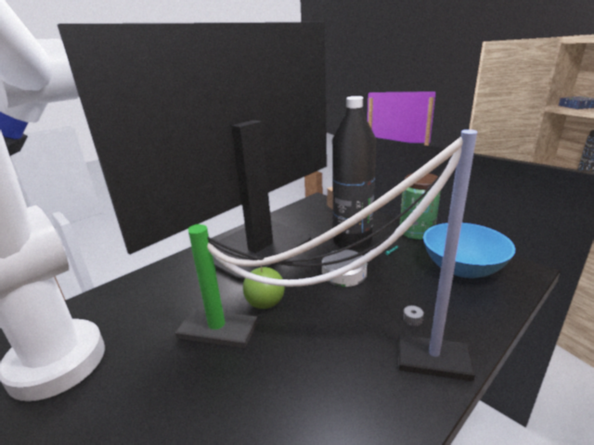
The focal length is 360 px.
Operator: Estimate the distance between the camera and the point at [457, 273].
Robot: 65.7 cm
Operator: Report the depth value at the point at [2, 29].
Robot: 39.2 cm
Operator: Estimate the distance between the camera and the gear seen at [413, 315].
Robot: 57.2 cm
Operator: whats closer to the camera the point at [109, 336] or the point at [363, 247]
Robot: The point at [109, 336]
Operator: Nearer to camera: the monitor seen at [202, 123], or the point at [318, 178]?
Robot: The monitor seen at [202, 123]
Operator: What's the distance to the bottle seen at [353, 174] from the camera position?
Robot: 71.4 cm
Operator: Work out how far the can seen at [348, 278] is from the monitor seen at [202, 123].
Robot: 37.7 cm
